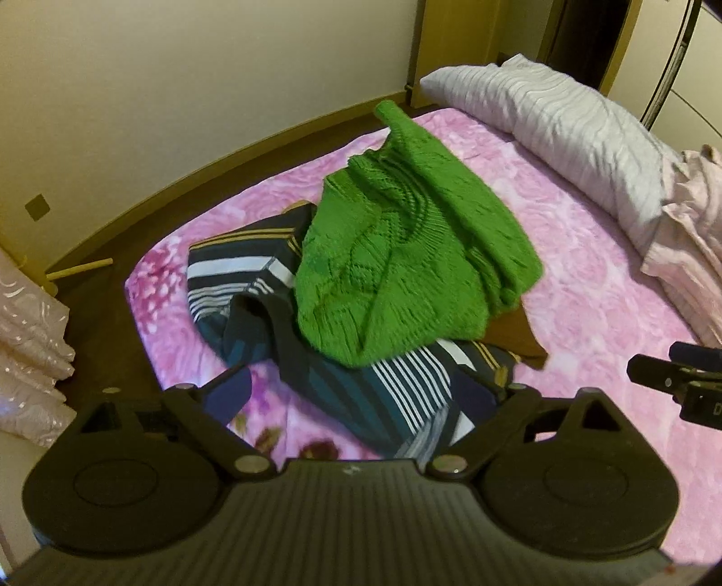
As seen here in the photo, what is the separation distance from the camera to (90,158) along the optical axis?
86.8cm

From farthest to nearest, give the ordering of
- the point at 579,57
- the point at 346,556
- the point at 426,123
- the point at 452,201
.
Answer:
the point at 579,57 → the point at 426,123 → the point at 452,201 → the point at 346,556

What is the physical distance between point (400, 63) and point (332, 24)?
1.723 feet

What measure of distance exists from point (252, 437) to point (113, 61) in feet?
3.803

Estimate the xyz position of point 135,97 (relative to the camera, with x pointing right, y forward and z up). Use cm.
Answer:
(-73.8, 84.3, 65.9)

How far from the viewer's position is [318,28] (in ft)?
3.552

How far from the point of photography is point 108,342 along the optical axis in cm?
92.4

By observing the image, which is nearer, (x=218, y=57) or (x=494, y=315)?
(x=494, y=315)

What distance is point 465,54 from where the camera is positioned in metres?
1.577

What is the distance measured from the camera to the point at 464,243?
1.126ft

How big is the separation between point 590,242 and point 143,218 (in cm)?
151.1

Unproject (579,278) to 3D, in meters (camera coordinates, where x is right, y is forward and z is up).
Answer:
(0.398, 0.494, 0.020)

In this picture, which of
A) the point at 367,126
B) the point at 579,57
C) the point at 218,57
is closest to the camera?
the point at 218,57

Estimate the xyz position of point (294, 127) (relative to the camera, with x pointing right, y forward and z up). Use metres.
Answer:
(-0.260, 1.429, 0.755)

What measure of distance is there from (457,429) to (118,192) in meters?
1.357

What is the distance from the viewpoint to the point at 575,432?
63 millimetres

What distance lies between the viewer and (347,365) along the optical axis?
327mm

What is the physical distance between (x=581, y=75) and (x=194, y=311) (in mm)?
3583

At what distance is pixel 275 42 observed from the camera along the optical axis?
1029 mm

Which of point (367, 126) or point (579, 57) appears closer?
point (367, 126)

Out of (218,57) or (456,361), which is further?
(218,57)

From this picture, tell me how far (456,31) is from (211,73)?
1329 mm

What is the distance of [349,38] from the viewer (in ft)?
3.947
